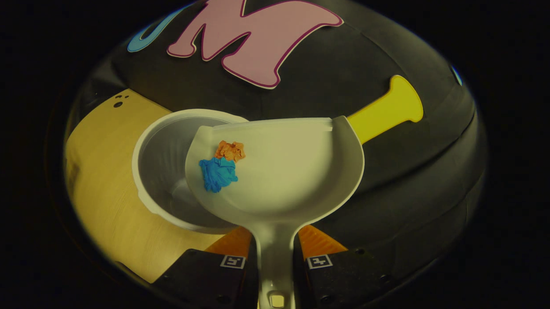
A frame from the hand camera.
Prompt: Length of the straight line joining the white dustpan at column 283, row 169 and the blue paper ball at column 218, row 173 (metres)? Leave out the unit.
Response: 0.078

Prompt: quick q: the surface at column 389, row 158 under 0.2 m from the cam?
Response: no

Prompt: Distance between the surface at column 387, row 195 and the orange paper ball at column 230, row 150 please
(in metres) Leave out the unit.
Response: 0.578

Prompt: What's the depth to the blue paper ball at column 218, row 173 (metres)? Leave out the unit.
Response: 0.158

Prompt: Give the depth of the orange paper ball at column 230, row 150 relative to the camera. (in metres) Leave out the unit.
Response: 0.173

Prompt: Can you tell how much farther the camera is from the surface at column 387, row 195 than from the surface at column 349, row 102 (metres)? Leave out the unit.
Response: 0.145

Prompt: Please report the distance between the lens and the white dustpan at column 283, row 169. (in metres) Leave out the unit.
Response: 0.162

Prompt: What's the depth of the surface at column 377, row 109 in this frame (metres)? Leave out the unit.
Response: 0.241

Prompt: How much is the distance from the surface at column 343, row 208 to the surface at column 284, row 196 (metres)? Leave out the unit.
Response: 0.478

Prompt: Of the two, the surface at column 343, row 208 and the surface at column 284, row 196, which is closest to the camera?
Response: surface at column 284, row 196

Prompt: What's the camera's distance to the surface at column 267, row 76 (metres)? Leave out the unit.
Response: 0.252

